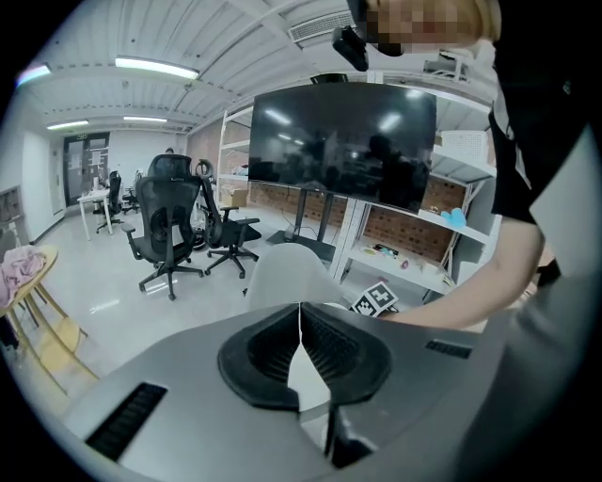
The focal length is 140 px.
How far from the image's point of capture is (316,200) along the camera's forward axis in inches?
69.37

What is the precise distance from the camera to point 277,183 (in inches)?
37.92

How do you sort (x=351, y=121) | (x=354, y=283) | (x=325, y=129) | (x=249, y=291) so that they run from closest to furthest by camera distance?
(x=249, y=291) < (x=351, y=121) < (x=325, y=129) < (x=354, y=283)

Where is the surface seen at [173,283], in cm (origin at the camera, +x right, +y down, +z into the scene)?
(-121.1, 46.1, 107.0)

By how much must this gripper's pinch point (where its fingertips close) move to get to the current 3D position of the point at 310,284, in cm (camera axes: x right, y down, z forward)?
(4.7, 16.1, 49.4)

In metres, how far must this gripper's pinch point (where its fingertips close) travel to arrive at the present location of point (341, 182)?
0.788

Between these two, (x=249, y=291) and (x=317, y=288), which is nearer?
(x=249, y=291)

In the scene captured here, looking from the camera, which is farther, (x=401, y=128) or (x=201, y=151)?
(x=201, y=151)

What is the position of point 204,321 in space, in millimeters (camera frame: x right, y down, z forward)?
(-714, 649, 864)

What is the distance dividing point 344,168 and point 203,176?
1.043 m

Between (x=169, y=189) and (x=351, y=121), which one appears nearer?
(x=351, y=121)

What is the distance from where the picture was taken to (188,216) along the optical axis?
1.040 metres

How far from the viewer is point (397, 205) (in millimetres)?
663

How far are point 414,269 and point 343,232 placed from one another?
60.5 cm

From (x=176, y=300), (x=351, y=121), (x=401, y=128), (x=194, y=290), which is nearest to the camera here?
(x=401, y=128)

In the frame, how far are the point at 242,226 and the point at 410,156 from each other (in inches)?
51.92

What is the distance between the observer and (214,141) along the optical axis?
8.960 ft

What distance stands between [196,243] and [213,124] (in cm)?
312.3

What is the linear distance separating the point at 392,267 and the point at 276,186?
5.966 feet

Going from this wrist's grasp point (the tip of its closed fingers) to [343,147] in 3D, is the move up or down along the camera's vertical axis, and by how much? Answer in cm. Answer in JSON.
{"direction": "up", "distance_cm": 55.1}

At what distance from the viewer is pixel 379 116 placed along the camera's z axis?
54.6cm

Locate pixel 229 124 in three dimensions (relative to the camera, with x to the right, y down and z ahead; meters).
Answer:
(-1.456, -2.351, 2.333)

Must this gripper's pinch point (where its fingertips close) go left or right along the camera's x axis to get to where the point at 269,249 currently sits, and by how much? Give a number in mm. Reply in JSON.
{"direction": "left", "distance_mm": 117}

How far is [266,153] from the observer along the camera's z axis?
91.9 cm

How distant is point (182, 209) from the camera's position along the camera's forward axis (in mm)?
940

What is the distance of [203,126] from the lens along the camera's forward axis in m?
2.820

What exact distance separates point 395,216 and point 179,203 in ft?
6.422
